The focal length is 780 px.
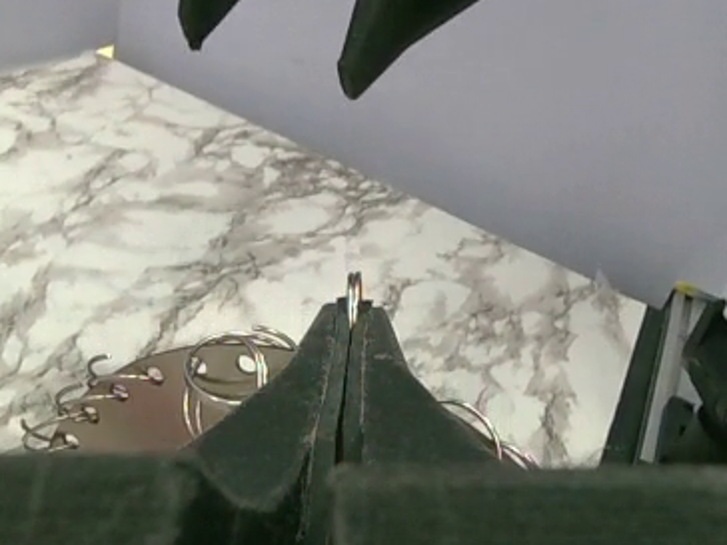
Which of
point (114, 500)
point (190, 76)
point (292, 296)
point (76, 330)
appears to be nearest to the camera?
point (114, 500)

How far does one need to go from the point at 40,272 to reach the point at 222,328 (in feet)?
0.465

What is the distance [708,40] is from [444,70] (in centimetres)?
26.3

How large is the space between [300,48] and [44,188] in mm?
342

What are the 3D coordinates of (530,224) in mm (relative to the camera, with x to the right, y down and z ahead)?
(185, -54, 860)

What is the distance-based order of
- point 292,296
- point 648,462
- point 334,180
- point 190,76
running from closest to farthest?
point 648,462 < point 292,296 < point 334,180 < point 190,76

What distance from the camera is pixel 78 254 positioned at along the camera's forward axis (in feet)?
2.035

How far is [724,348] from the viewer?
0.493 meters

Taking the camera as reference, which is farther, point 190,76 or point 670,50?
point 190,76

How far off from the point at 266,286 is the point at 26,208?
21.0 cm

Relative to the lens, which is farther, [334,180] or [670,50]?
[334,180]

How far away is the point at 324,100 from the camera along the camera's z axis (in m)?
0.902

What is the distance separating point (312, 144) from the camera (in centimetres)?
93.0

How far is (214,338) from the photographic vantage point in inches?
22.79

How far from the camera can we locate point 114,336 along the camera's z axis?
21.77 inches

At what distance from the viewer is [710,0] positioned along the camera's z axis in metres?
0.694

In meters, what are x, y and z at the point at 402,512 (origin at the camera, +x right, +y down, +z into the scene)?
(0.002, 0.010, 0.033)

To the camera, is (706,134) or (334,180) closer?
(706,134)

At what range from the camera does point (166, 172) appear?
29.86 inches

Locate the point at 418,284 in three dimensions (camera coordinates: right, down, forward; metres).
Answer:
(0.050, 0.010, 0.708)

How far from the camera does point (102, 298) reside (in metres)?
0.584

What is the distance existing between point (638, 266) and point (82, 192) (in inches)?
22.14

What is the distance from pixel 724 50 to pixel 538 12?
0.179m
